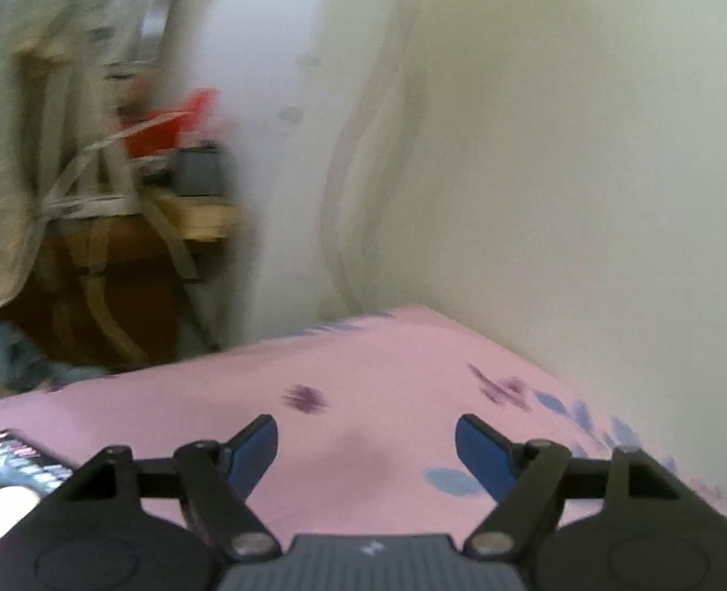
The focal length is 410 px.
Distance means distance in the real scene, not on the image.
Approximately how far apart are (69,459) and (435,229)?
47.9cm

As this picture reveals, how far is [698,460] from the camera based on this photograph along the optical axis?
308mm

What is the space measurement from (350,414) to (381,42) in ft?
1.608

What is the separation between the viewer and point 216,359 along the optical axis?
260 mm

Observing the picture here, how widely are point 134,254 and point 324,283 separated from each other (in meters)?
0.288

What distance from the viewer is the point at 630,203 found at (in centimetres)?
36.6

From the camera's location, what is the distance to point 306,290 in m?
0.598

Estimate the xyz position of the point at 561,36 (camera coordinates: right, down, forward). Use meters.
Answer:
(0.235, -0.320, 0.372)

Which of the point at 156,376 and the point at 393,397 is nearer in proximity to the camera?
the point at 156,376

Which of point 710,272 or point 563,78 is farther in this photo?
point 563,78

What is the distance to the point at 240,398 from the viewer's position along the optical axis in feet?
0.760

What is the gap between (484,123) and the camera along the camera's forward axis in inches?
18.20

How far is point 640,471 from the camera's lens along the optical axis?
71mm

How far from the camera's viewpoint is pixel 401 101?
1.736 feet

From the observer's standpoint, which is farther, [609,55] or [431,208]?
[431,208]

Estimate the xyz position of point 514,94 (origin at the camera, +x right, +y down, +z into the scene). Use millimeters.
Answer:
(183, -251, 430)

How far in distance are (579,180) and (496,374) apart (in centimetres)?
24.6

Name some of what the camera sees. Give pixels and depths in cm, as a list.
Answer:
- cream wall [606,171]: 37.8 cm
- pink sheet [362,389]: 27.0 cm
- cluttered wooden shelf [106,237]: 38.6 cm
